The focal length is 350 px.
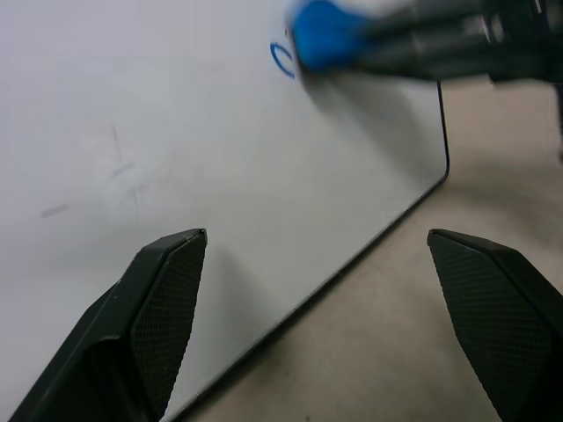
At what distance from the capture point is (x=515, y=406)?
0.066m

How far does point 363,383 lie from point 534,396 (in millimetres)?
70

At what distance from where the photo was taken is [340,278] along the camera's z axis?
0.164 m

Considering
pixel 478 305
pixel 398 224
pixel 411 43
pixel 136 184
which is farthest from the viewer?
pixel 398 224

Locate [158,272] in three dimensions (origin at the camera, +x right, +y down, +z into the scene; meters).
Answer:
(-0.025, 0.012, 0.070)

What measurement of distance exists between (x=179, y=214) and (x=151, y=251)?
39 mm

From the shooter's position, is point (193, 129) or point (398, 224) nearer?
point (193, 129)

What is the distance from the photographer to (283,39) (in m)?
0.150

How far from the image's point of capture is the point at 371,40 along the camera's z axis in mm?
142

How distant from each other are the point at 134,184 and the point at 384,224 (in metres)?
0.130

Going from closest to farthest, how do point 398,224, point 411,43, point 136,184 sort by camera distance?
point 136,184 → point 411,43 → point 398,224

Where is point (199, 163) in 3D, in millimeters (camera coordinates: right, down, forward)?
(-28, -17, 120)

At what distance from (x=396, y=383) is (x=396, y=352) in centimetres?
1.3

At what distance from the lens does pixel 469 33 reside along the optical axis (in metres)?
0.127

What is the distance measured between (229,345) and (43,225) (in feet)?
0.221

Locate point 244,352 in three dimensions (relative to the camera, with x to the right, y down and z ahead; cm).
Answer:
(-1.3, 5.0, 12.3)

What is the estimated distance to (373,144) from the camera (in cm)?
18.4

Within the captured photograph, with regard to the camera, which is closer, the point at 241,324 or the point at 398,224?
the point at 241,324

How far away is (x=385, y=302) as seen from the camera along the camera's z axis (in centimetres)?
15.3

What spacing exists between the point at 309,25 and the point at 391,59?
3.8 centimetres

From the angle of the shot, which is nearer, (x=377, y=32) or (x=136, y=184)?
(x=136, y=184)

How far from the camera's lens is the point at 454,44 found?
0.129 metres

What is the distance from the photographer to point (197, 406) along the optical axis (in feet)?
0.361
